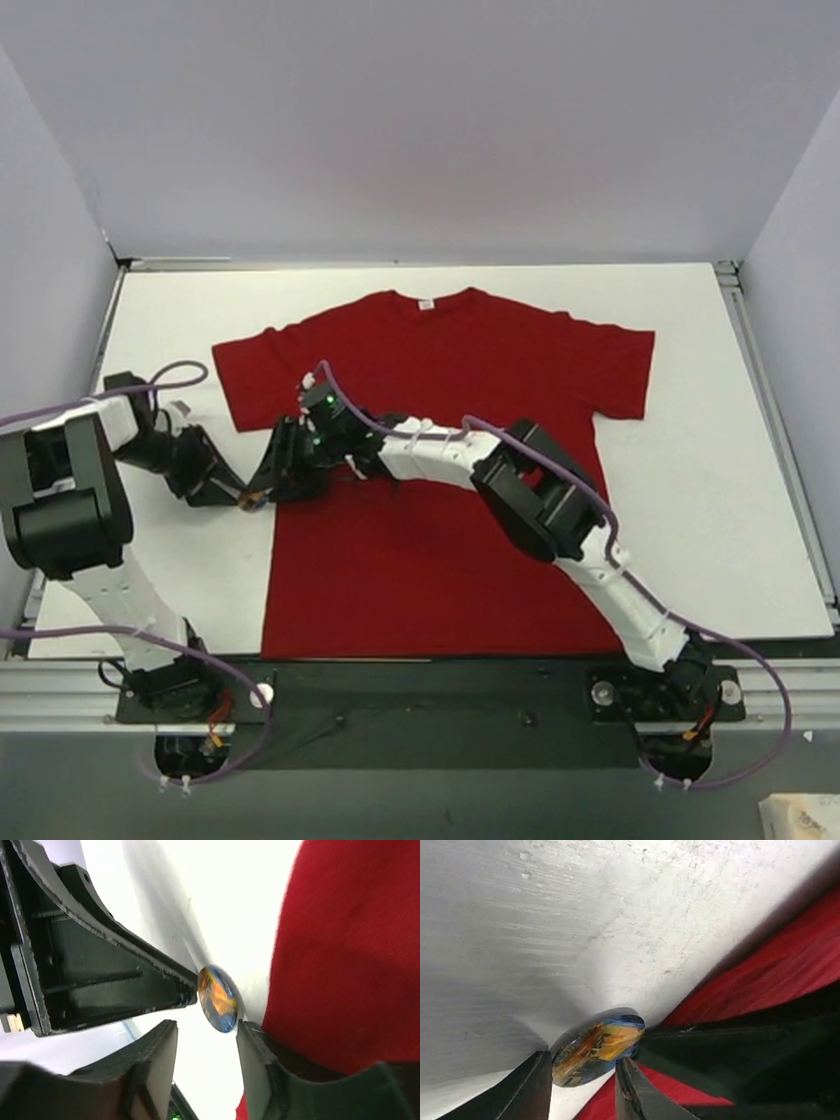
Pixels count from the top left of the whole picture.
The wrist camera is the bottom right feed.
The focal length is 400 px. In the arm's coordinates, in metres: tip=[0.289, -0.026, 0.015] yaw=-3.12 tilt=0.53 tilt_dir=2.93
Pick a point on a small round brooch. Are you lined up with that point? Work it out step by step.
Small round brooch: pixel (597, 1048)
Going straight down, the gripper lands at: (574, 1051)
Offset right in the picture ≈ 0.009 m
Offset up in the picture ≈ -0.004 m
Picture right, in the arm's axes = (cos(yaw), sin(yaw)) = (cos(-3.12), sin(-3.12)) = (-1.000, -0.022)
Picture up, in the arm's axes = (-sin(yaw), cos(yaw)) = (0.022, -1.000)
Move = offset right × picture right + offset up × picture up = 0.009 × (-1.000, -0.022) + (-0.004) × (0.022, -1.000) = (-0.009, 0.004) m
Target = tip + move = (0.289, -0.026) + (-0.009, 0.004) = (0.280, -0.022) m
Length of the move = √((-0.009)² + 0.004²) = 0.010 m
Lined up (within 0.02 m)? 0.010 < 0.02, so yes
